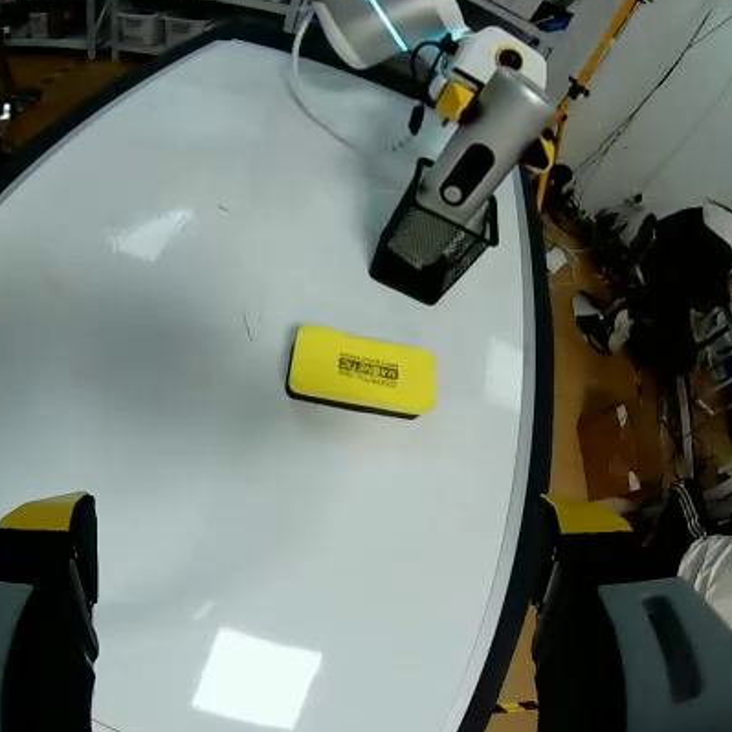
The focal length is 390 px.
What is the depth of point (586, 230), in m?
2.083
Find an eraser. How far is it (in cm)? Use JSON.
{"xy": [360, 371], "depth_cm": 27.5}
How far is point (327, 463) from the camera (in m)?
0.260
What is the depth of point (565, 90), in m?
1.552
